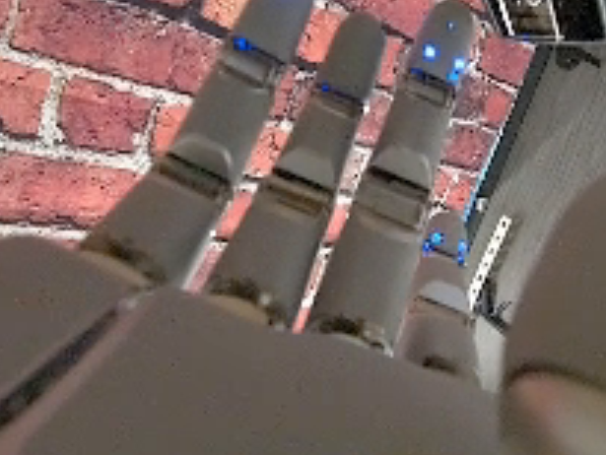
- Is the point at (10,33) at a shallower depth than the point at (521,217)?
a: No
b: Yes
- b
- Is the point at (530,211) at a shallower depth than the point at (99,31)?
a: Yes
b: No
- b
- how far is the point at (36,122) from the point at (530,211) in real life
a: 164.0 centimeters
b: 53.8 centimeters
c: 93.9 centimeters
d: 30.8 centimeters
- a
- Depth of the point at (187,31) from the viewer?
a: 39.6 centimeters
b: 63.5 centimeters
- b
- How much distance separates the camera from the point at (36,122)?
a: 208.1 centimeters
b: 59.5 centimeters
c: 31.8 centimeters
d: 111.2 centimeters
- b
